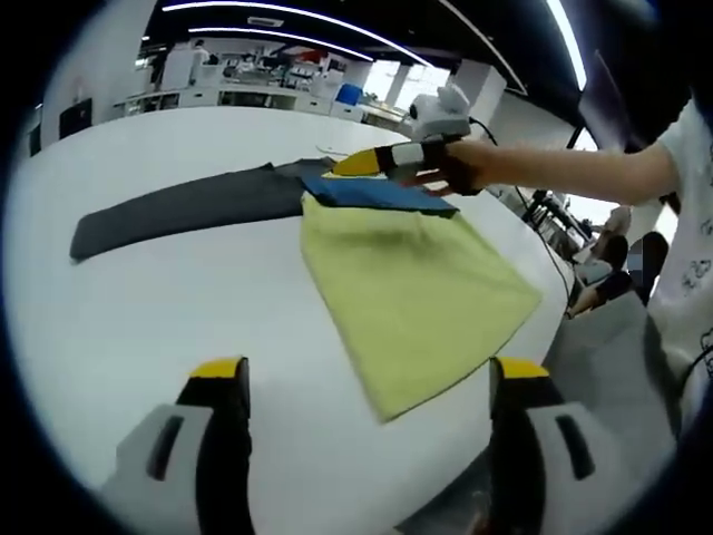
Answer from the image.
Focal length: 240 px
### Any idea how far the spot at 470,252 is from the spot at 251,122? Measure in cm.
69.7 centimetres

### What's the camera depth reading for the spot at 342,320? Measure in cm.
18.7 centimetres

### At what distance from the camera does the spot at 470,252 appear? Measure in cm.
35.9 centimetres

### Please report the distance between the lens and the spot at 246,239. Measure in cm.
21.6 centimetres

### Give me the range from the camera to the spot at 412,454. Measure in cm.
11.8 centimetres

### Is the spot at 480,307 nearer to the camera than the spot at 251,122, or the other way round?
The spot at 480,307

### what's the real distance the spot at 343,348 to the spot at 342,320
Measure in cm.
2.5 centimetres

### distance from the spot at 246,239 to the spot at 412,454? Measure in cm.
23.8 centimetres

